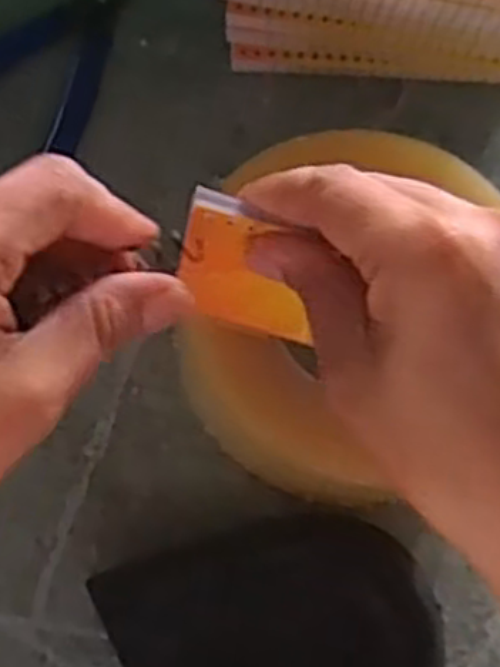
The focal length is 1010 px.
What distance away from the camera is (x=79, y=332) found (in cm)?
25.8

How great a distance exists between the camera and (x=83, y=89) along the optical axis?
42.1 centimetres

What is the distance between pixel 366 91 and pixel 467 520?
25.1cm

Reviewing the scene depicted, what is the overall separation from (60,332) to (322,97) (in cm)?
22.7

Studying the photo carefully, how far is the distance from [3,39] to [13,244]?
8.88 inches

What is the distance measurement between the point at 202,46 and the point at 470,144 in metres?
0.126

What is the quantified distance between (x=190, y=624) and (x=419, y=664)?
7.7 centimetres

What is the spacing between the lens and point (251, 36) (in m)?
0.434

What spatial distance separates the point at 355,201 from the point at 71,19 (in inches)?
9.57

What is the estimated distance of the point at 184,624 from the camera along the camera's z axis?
14.05 inches

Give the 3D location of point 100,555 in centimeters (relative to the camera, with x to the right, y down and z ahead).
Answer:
(-5.5, 8.0, 37.8)

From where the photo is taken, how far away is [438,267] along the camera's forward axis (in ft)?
0.756

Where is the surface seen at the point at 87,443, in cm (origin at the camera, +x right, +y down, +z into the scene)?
(-6.2, 4.1, 38.8)

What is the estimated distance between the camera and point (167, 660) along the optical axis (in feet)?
1.159

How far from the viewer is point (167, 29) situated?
1.442 feet

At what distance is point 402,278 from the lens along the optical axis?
234mm

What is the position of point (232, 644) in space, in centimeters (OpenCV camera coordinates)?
(-0.7, 10.4, 35.9)

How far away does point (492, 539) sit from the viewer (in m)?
0.241
